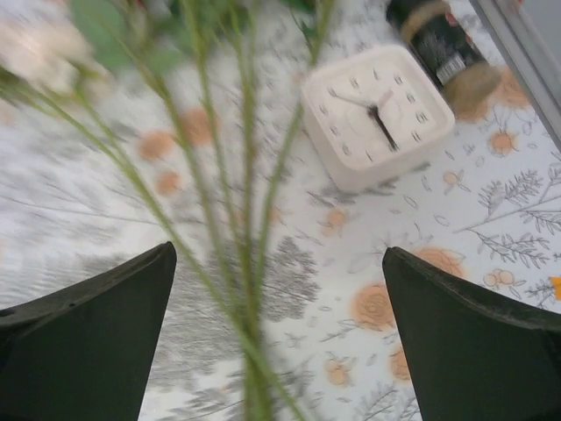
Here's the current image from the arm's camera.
If this photo were printed on thin paper and viewed from the back against a light, which side would the dark jar at [437, 48] be on, right or left?
left
If the blurred stems at [246, 219] stays put and the white square clock at [377, 114] is nudged so they separate, which way is the white square clock at [377, 114] nudged, left or right, as the camera sees it?
right
If an outpainting tool extended the scene outward past the blurred stems at [246, 219], away from the white square clock at [377, 114], which border would grow, right or left?
left
